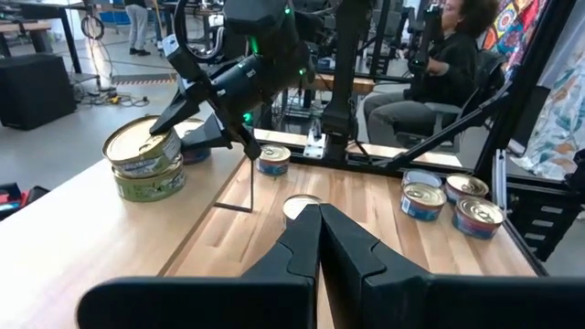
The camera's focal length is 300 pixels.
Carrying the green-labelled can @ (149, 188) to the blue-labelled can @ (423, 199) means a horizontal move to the right in the frame.
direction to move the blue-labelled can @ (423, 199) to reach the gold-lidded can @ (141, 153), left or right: left
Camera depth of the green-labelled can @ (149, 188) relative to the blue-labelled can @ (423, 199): closer.
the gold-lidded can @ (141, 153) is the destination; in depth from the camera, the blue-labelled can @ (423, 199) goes closer
